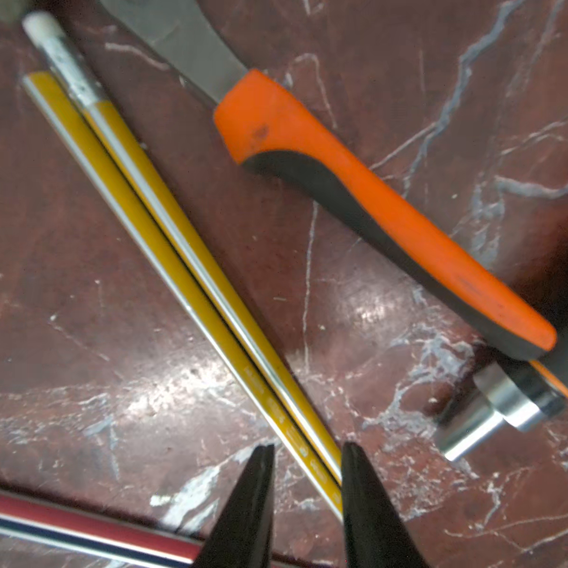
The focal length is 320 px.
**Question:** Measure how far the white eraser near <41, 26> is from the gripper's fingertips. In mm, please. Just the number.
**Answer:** 124

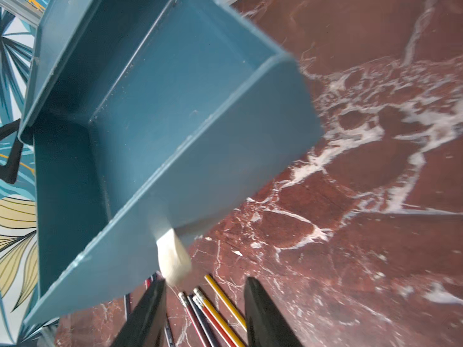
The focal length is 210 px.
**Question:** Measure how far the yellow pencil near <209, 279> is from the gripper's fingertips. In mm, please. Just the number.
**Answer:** 216

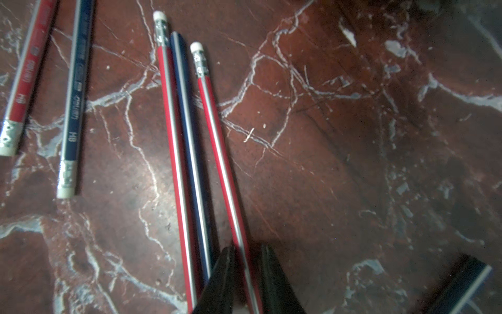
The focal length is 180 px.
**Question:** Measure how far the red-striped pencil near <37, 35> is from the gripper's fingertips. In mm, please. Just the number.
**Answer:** 171

